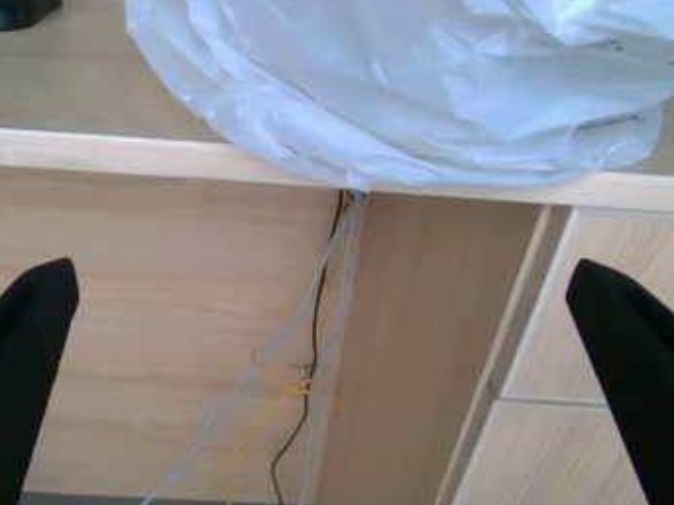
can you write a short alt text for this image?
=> a crumpled white plastic bag sits on a light wood desk with cables dangling beneath it, seen between two black gripper fingers.
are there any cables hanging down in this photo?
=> yes, a few thin cables hang down below the edge of the desk.
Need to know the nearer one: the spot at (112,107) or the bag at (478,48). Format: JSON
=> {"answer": "bag at (478,48)"}
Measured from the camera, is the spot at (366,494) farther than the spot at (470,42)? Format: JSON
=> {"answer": true}
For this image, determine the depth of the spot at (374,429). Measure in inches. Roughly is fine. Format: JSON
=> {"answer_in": 27}
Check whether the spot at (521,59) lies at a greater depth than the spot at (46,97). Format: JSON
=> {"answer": false}
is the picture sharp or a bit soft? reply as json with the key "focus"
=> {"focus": "a bit soft"}
